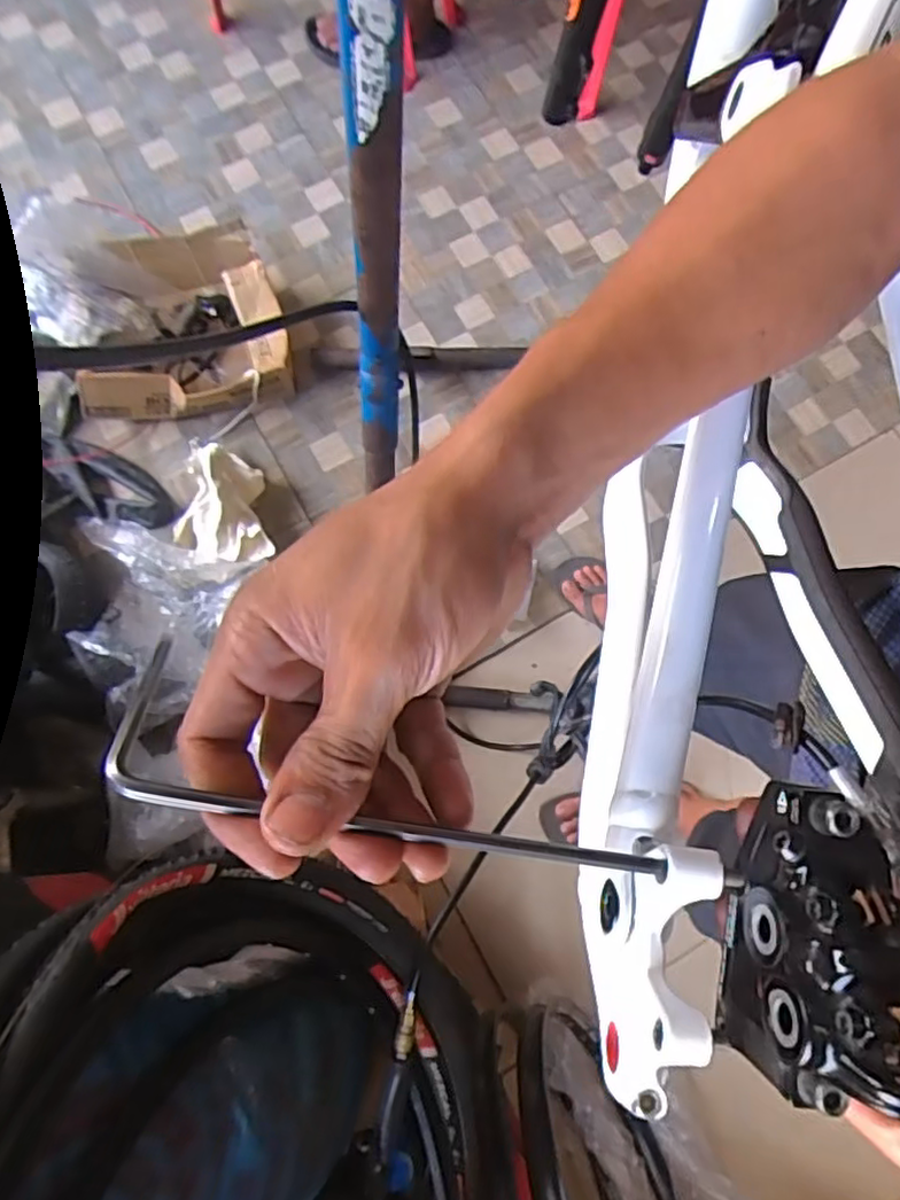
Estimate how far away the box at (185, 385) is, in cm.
135.6
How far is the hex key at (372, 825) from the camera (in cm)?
22.3
